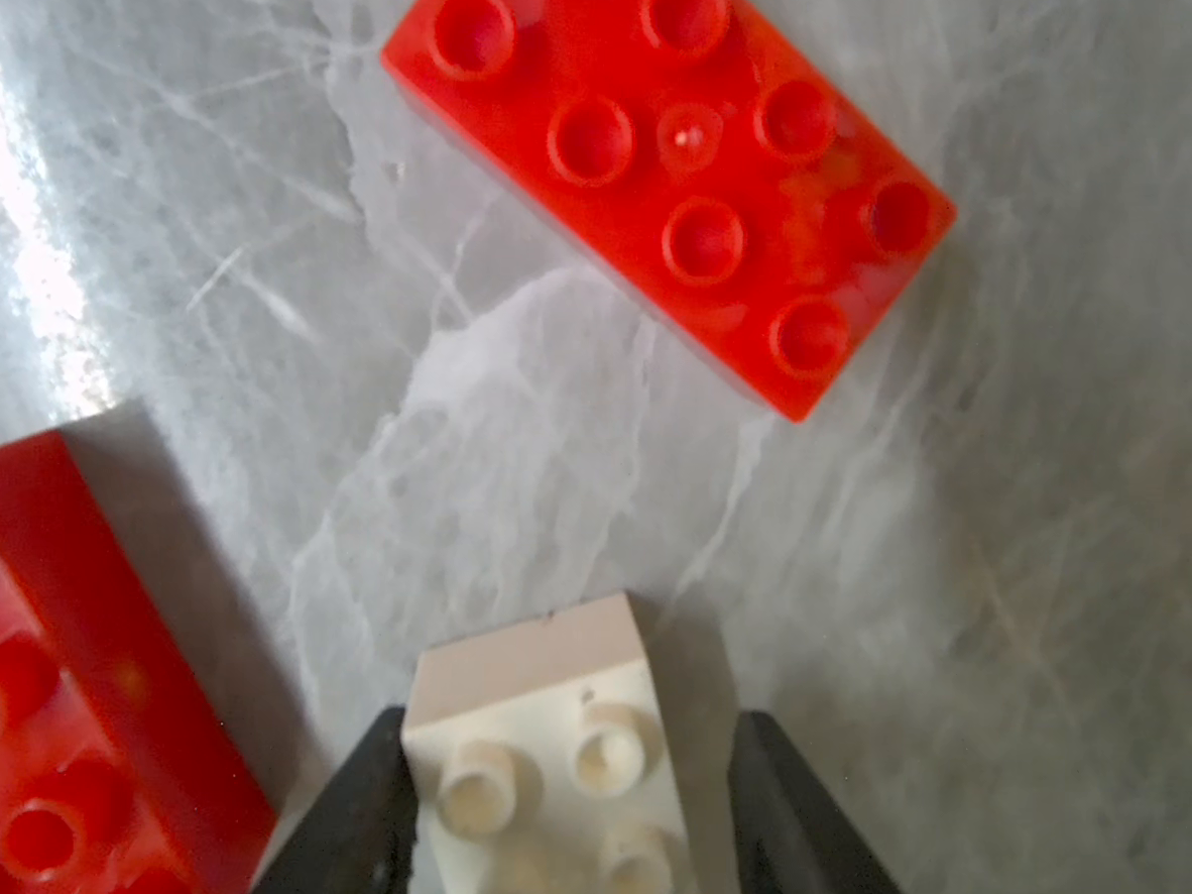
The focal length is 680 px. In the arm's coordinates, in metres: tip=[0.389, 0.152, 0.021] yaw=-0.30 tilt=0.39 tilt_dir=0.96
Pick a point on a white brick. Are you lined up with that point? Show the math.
White brick: at (535, 805)
Where the gripper would land: (578, 749)
Offset right in the picture ≈ -0.007 m
Offset up in the picture ≈ 0.001 m
Picture right, in the arm's axes = (cos(yaw), sin(yaw)) = (cos(-0.30), sin(-0.30)) = (0.955, -0.296)
Picture up, in the arm's axes = (-sin(yaw), cos(yaw)) = (0.296, 0.955)
Move = offset right * picture right + offset up * picture up = -0.007 * (0.955, -0.296) + 0.001 * (0.296, 0.955) = (-0.006, 0.003) m
Target = tip + move = (0.389, 0.152) + (-0.006, 0.003) = (0.383, 0.155) m
Distance to move = sqrt((-0.006)^2 + 0.003^2) = 0.007 m
Lined up (within 0.02 m)? 0.007 < 0.02, so yes
